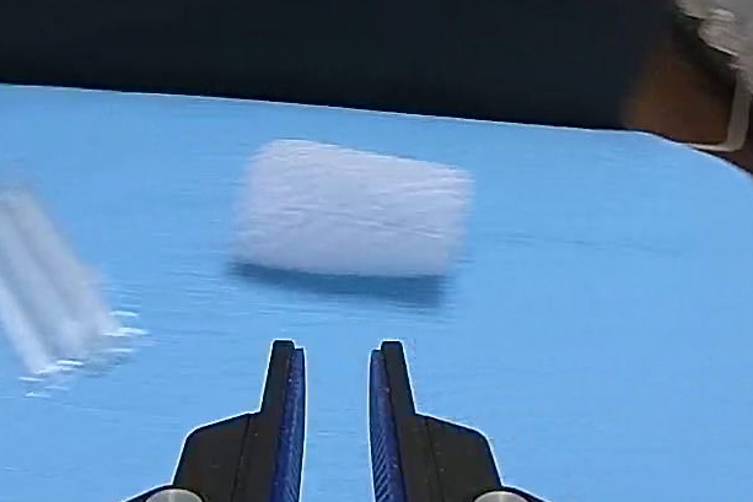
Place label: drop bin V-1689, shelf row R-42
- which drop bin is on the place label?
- The drop bin on the label is V-1689.
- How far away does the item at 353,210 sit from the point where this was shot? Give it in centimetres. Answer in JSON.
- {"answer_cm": 28.2}
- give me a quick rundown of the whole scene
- A black gripper with blue inner pads is open over a light blue surface. A soft-looking white, roughly rectangular item lies ahead of it, and a shiny, clear or whitish wrapper-like item is at the left edge. The background is mostly dark, with something brown and a pale item at the top right.
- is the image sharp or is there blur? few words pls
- Noticeable motion blur, gripper sharper
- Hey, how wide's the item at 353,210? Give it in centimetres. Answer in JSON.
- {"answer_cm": 5.0}
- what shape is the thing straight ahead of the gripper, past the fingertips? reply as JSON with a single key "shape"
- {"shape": "roughly rectangular"}
